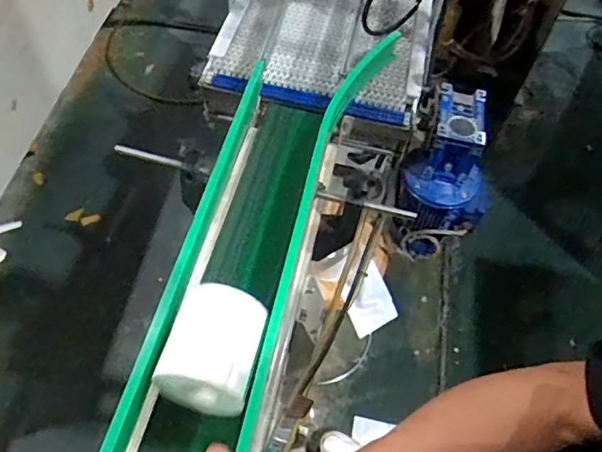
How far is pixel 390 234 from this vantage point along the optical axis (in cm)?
116.0

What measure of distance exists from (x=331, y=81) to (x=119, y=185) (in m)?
1.051

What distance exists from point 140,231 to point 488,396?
1520 mm

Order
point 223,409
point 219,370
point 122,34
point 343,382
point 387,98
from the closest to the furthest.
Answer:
point 219,370, point 223,409, point 387,98, point 343,382, point 122,34

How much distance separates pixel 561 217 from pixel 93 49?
1840 mm

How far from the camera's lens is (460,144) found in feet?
3.171

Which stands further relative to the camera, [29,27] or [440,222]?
[29,27]

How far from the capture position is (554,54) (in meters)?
1.942

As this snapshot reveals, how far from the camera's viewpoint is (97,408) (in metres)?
1.462

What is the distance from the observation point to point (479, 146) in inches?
37.98

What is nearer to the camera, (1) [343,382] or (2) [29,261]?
(1) [343,382]

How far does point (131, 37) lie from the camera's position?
2227 mm

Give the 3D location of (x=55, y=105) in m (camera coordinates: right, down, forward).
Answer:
(-0.813, -0.400, 1.812)

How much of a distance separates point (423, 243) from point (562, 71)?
127.8 cm

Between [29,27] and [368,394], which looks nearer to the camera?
[368,394]

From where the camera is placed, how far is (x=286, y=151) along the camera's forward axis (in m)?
0.945

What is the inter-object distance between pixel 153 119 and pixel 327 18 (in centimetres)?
101.2

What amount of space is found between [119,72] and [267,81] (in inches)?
56.35

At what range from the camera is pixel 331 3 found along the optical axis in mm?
1139

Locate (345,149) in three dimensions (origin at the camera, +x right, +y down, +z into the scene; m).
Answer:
(0.084, -0.143, 1.024)

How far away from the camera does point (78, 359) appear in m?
1.604

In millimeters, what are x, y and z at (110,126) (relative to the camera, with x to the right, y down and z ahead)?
(-650, -338, 1858)

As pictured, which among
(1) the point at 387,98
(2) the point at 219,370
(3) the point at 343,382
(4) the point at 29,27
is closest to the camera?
(2) the point at 219,370
